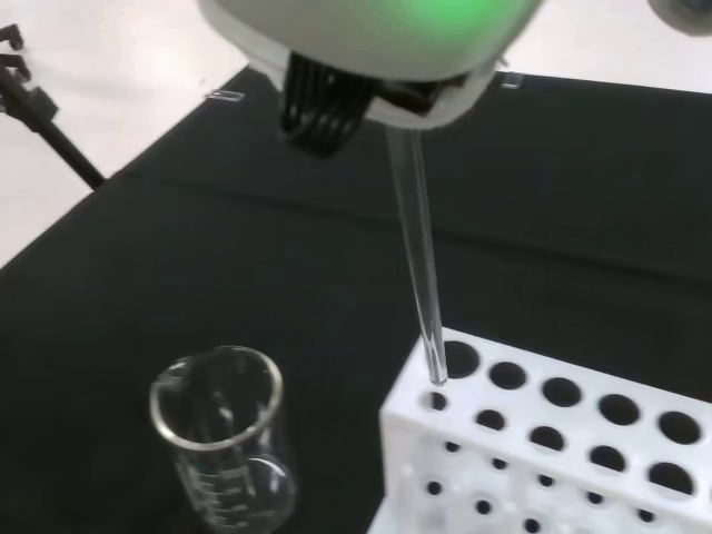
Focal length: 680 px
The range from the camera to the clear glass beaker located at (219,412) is 0.403 m.
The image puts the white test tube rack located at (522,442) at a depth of 0.344 m.
